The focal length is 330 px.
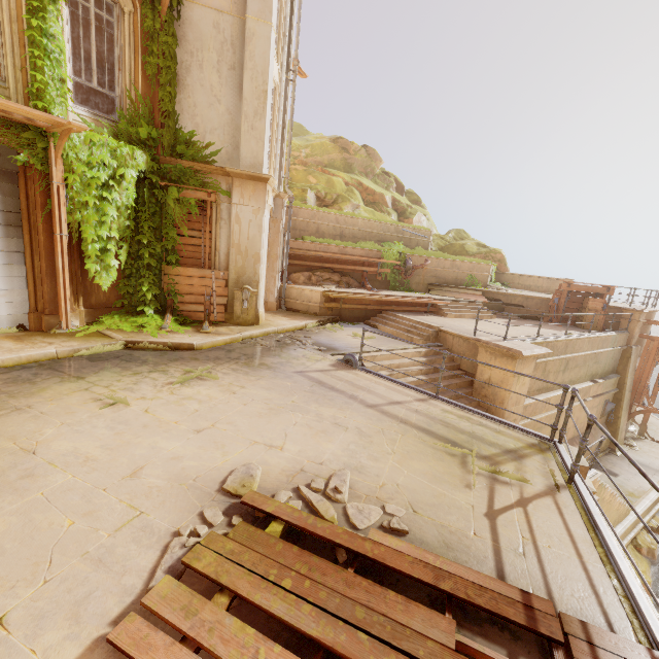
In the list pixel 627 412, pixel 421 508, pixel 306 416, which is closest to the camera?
pixel 421 508

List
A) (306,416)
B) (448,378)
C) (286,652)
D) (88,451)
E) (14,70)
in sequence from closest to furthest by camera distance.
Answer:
(286,652)
(88,451)
(306,416)
(14,70)
(448,378)

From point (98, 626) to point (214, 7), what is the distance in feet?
40.7

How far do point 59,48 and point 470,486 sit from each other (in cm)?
1105

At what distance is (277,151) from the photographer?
11.9 metres

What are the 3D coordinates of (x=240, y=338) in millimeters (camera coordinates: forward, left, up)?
(9227, 2494, -245)

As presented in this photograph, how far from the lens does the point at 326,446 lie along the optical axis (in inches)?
184

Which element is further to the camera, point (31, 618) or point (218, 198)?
point (218, 198)

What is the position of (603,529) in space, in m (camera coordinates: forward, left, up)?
(3.60, -3.00, -2.19)

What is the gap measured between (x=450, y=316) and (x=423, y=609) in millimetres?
13310

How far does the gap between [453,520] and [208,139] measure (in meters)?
10.6

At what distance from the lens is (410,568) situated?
9.18 ft

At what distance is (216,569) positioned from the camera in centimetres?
260

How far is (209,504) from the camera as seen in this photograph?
3.40 meters

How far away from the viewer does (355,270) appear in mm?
16422

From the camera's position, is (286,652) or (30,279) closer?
(286,652)

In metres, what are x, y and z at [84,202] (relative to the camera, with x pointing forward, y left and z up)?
(7.65, 5.68, 2.95)

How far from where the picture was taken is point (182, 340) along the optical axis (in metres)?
8.07

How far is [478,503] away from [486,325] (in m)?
11.0

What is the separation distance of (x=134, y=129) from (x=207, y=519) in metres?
9.46

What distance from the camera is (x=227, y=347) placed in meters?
8.59

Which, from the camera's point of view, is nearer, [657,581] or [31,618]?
[31,618]

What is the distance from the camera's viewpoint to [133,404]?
521 cm
